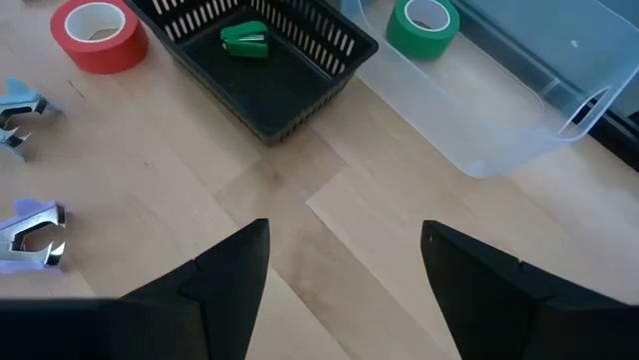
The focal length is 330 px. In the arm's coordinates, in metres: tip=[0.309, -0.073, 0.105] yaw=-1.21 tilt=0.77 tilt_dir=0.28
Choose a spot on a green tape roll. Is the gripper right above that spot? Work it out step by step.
Green tape roll: pixel (422, 24)
Going straight down, the gripper lands at: (318, 277)
Offset right in the picture ≈ 0.095 m
Offset up in the picture ≈ 0.226 m
Picture right, in the arm's axes = (cos(yaw), sin(yaw)) = (cos(-1.21), sin(-1.21)) = (0.353, -0.936)
Picture up, in the arm's axes = (-sin(yaw), cos(yaw)) = (0.936, 0.353)
Move = offset right · picture right + offset up · picture up = 0.095 · (0.353, -0.936) + 0.226 · (0.936, 0.353) = (0.245, -0.009) m
Goal = tip + move = (0.309, -0.073) + (0.245, -0.009) = (0.554, -0.082) m
Distance to move = √(0.245² + (-0.009)²) = 0.245 m
Lined up (within 0.02 m)? 0.245 ≥ 0.02, so no
